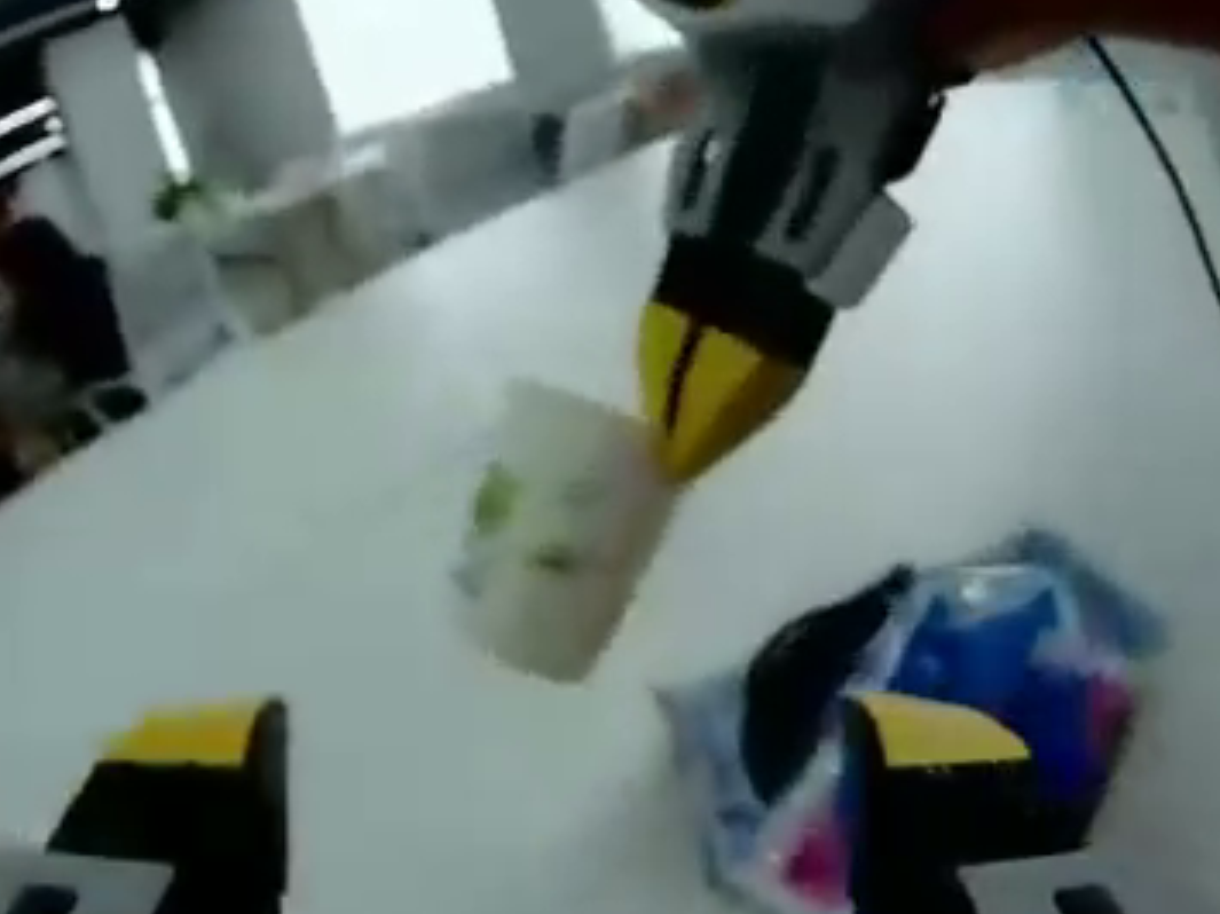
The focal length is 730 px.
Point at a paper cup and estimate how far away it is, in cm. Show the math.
Position in the image: (572, 503)
Edges: (519, 669), (603, 407)
Span in the image = sqrt((603 - 519)**2 + (669 - 407)**2) = 275 px
Actual span ~ 8.0 cm
Distance from the camera = focal length * actual span / span in the image = 730 * 8.0 / 275 = 21.2 cm
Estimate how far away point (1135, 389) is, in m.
0.380
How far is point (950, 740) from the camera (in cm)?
8.4
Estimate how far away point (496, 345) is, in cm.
75.4
